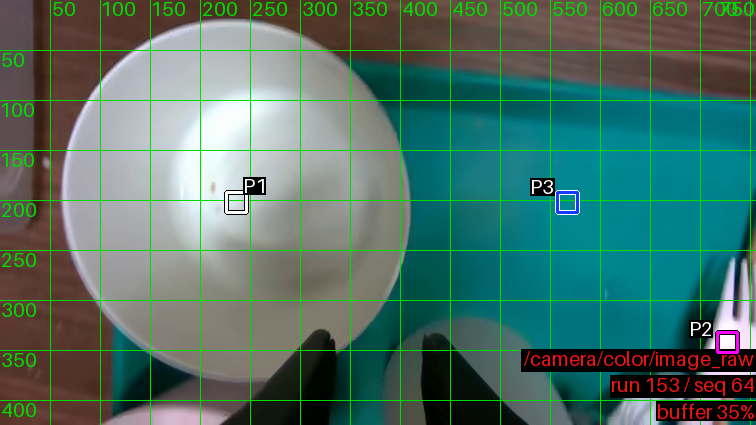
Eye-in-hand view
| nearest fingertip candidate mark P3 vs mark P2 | Mark P3. |
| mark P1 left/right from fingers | Left 64mm. |
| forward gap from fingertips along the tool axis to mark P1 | 87mm. |
